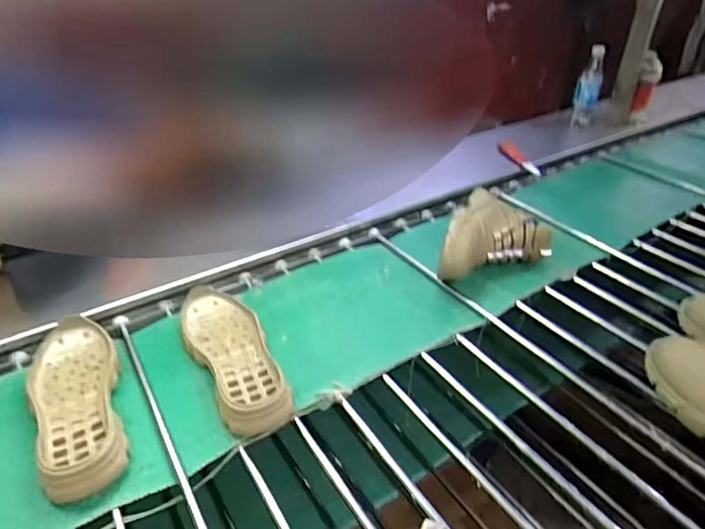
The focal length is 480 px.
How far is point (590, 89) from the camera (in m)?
1.338
